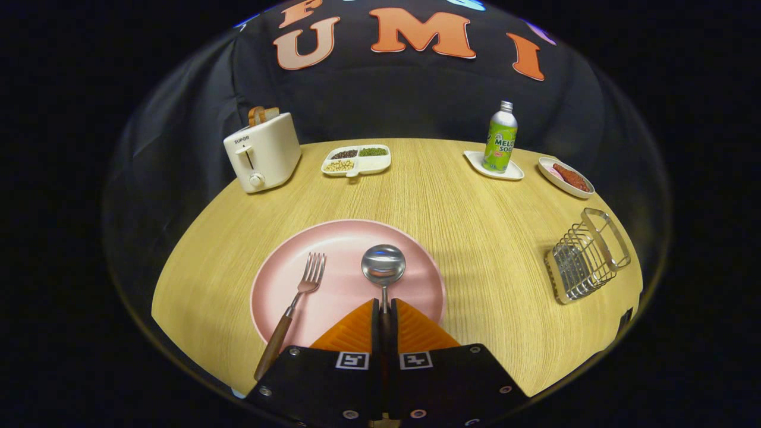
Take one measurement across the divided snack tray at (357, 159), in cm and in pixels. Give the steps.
True size ~ 16.4 cm
Opposite edges: (321, 165), (391, 156)
Size in pixels = sqrt((391 - 321)**2 + (165 - 156)**2) = 71 px
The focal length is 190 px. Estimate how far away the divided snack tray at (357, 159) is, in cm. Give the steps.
Depth = focal length * true size / size in pixels = 190 * 16.4 / 71 = 43.9 cm
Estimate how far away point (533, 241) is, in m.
0.229
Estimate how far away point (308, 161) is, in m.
0.489
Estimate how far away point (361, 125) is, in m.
0.652
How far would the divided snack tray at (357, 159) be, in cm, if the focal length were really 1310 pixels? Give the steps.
Depth = focal length * true size / size in pixels = 1310 * 16.4 / 71 = 302.6 cm
